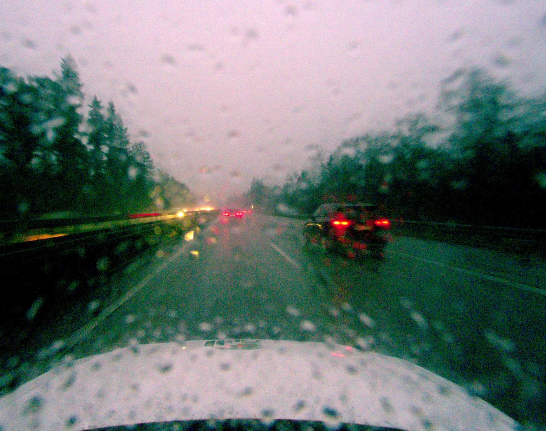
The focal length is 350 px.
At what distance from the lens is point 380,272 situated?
382 inches

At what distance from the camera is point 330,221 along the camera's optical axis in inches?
376

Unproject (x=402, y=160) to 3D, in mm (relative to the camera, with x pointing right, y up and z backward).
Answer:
(3322, 1445, -9592)

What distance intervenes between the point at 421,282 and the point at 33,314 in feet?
28.4

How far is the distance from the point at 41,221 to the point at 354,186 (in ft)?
24.9

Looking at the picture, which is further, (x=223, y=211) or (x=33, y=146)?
(x=33, y=146)

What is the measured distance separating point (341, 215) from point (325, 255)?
113 centimetres

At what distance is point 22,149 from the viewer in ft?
136

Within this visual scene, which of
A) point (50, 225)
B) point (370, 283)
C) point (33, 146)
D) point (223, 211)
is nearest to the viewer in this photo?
point (50, 225)

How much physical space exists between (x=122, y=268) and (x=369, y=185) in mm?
6825

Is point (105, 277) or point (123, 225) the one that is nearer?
point (105, 277)

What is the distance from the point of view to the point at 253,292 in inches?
250

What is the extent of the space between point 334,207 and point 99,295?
247 inches

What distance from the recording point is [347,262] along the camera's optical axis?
9642 millimetres

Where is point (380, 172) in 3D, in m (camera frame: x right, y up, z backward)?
(2.81, 1.14, -9.67)

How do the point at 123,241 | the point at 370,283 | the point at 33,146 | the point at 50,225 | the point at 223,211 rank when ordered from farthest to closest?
the point at 33,146 > the point at 223,211 > the point at 123,241 > the point at 370,283 > the point at 50,225

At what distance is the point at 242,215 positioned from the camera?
2971 centimetres

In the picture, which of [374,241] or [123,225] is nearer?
[374,241]

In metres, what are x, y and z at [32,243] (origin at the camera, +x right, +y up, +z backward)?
(-4.97, -0.56, -6.63)

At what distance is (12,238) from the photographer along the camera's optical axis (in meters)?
6.02

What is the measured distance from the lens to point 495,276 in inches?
323

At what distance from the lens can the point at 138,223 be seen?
49.9 feet

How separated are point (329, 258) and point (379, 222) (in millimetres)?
1592
